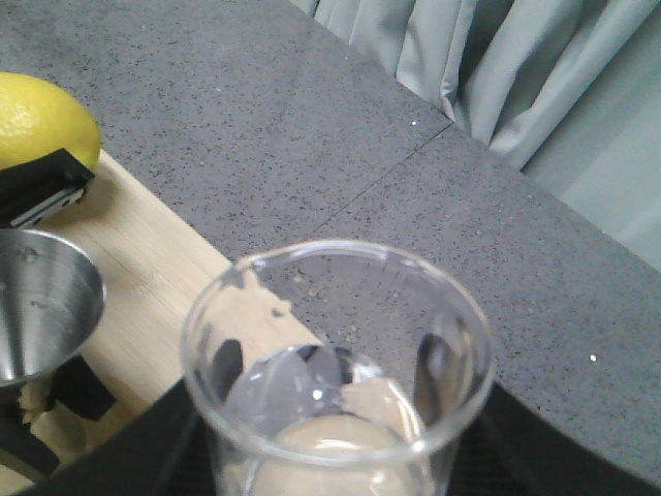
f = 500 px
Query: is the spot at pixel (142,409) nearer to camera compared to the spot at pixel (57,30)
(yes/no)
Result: yes
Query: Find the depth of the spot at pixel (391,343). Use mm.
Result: 134mm
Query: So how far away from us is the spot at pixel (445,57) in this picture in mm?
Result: 499mm
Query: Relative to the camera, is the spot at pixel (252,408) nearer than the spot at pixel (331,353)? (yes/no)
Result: yes
